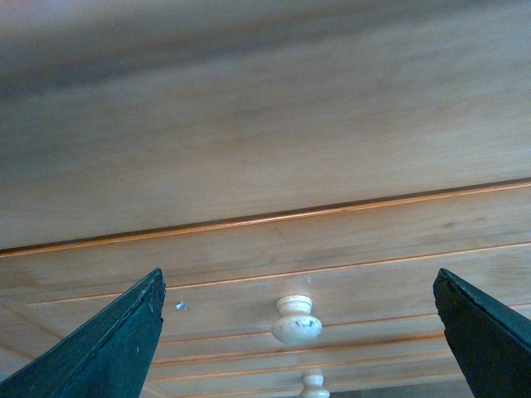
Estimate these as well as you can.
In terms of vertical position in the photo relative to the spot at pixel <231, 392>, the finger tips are further up.
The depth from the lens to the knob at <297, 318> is 0.16 m.
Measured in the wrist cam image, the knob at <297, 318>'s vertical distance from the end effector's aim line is 0.06 m down.
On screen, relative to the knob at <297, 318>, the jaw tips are higher.
